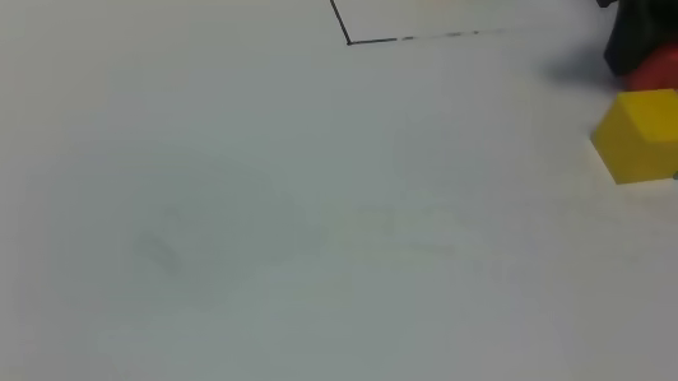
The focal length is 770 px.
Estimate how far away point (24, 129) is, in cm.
44.3
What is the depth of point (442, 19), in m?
0.534
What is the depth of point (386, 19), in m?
0.529
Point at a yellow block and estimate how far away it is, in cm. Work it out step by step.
Location: (636, 134)
Opposite edges: (635, 92), (635, 181)
Span in the image = 181 − 92 = 89 px
Actual span ≈ 5.1 cm
Depth = focal length × actual span ÷ span in the image = 770 × 5.1 ÷ 89 = 44.1 cm
